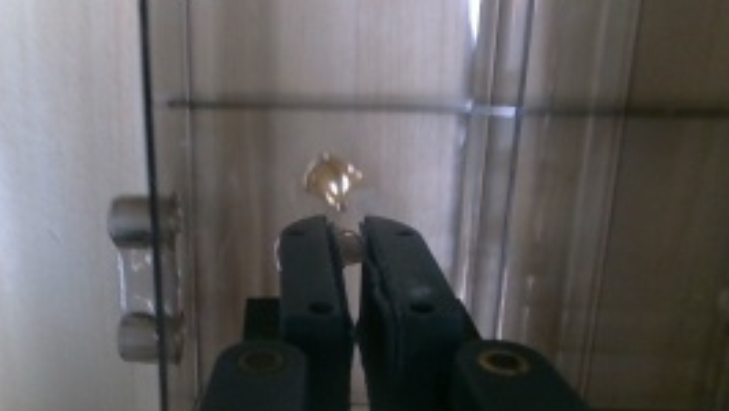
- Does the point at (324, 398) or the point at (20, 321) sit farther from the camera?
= point at (20, 321)
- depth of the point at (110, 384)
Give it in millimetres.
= 138
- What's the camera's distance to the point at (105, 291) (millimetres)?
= 133
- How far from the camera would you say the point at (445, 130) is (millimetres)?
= 132
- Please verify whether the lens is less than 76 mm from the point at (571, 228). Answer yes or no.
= No
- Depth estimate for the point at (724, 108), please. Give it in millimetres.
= 136
